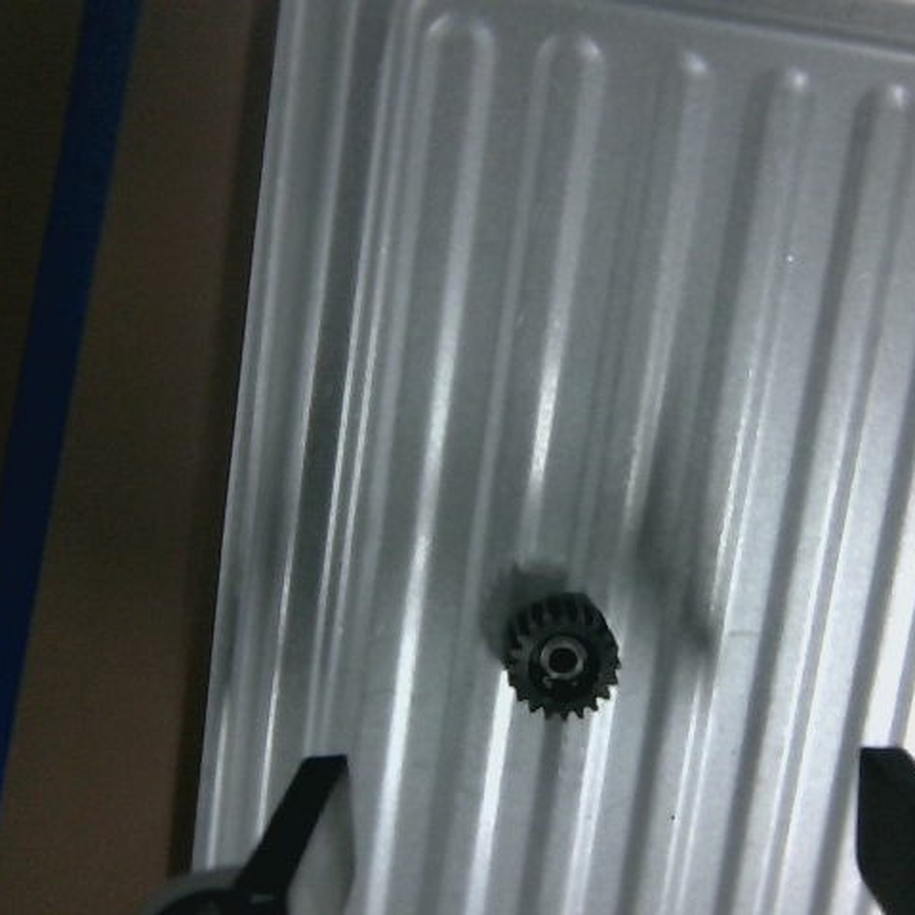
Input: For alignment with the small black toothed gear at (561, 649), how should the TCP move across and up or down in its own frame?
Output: left 0.7 cm, up 2.0 cm
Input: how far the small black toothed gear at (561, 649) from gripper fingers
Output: 2.4 cm
